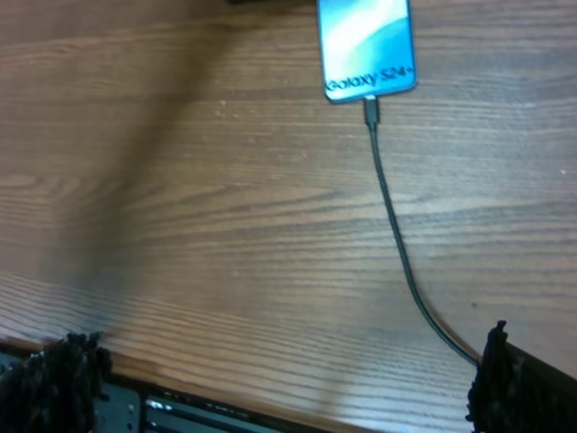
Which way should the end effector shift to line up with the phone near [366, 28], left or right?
right
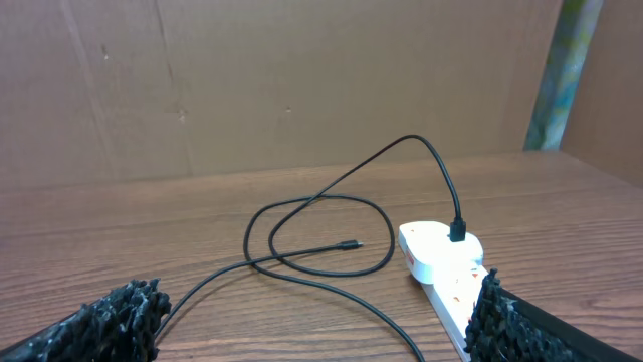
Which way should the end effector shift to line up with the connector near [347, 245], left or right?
right
